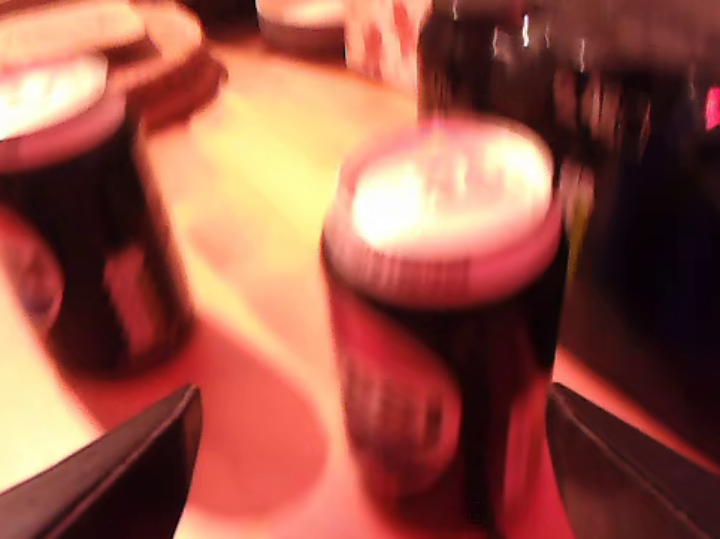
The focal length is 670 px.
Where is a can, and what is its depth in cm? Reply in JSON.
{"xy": [45, 156], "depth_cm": 21.7}
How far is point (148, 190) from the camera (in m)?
0.250
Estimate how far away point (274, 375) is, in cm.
27.8
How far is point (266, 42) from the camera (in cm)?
57.6
